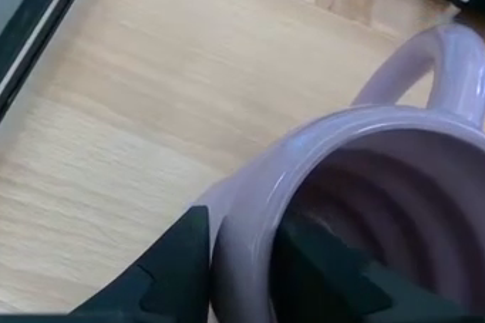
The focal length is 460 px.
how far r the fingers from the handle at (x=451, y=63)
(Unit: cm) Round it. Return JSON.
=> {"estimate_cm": 7}
